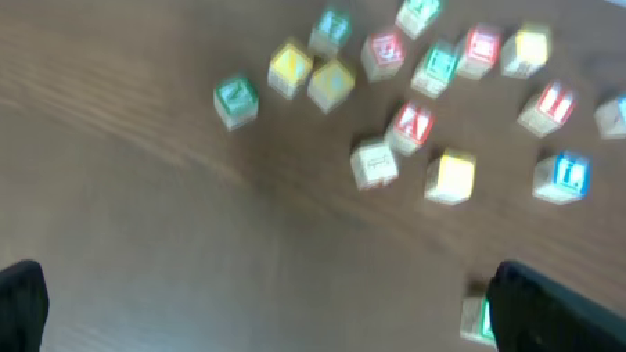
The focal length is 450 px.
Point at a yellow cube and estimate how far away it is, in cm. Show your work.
Pixel: (292, 63)
Edge pixels: (274, 89), (302, 49)
Apparent span = √((302 - 274)² + (89 - 49)²) = 49 px
Physical span ≈ 4.5 cm
Depth = focal length × physical span / apparent span = 450 × 4.5 / 49 = 41.3 cm
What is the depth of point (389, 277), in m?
0.383
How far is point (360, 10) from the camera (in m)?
0.479
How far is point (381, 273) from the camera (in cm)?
38.4
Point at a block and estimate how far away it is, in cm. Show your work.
Pixel: (237, 101)
Edge pixels: (224, 80), (248, 121)
Apparent span = √((248 - 224)² + (121 - 80)²) = 48 px
Physical span ≈ 4.3 cm
Depth = focal length × physical span / apparent span = 450 × 4.3 / 48 = 40.3 cm
